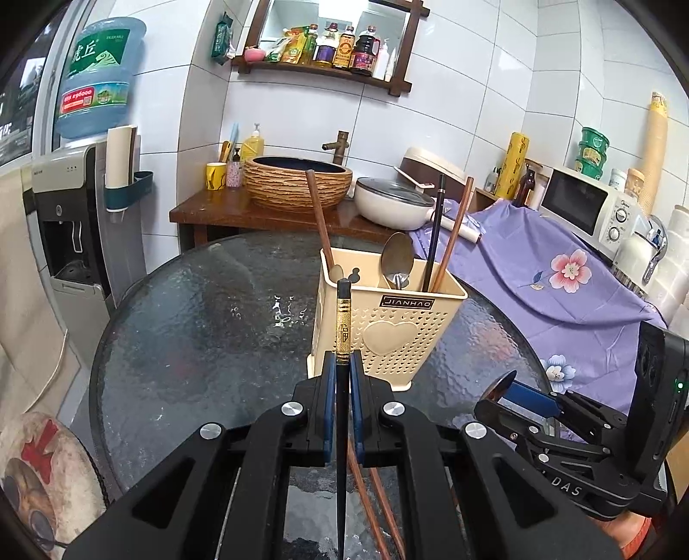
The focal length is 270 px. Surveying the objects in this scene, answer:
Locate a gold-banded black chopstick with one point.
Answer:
[343,327]

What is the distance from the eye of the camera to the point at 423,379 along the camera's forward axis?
345 mm

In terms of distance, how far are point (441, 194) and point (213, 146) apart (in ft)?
3.340

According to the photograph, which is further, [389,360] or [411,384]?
[411,384]

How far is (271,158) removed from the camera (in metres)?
0.922

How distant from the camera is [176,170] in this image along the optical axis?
656 millimetres

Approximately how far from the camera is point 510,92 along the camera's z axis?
2.916ft

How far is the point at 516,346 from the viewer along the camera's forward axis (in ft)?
1.478

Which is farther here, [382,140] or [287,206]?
[382,140]

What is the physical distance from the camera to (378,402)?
0.284 ft

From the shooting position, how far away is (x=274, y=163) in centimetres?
94.5

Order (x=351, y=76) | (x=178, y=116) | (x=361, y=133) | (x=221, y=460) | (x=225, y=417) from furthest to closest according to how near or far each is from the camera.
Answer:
1. (x=361, y=133)
2. (x=351, y=76)
3. (x=178, y=116)
4. (x=225, y=417)
5. (x=221, y=460)

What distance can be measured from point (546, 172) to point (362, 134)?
0.875m

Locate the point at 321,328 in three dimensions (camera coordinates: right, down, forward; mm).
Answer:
(-22, 37, 246)

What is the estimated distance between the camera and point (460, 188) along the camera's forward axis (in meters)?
0.967

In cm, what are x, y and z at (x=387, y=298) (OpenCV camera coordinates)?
(3.7, 0.7, 22.3)

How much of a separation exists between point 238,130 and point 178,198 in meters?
0.457

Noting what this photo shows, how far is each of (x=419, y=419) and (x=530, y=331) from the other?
795 mm
